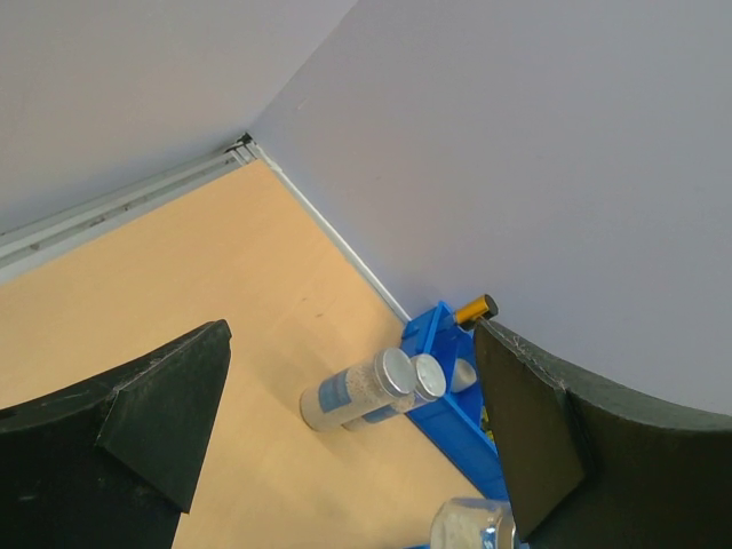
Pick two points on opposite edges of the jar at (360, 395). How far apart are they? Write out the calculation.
Actual size ≈ 5.3 cm
Edge pixels: (348, 370), (367, 411)
Size in pixels = √((367 − 348)² + (411 − 370)²) = 45 px
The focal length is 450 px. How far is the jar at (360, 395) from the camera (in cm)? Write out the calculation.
Distance from the camera = focal length × actual size ÷ size in pixels = 450 × 5.3 ÷ 45 = 53.0 cm
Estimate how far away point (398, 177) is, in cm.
75.0
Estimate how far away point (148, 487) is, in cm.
9.8
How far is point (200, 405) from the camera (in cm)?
12.6
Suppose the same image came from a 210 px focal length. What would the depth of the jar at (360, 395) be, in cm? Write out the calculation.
Distance from the camera = focal length × actual size ÷ size in pixels = 210 × 5.3 ÷ 45 = 24.7 cm
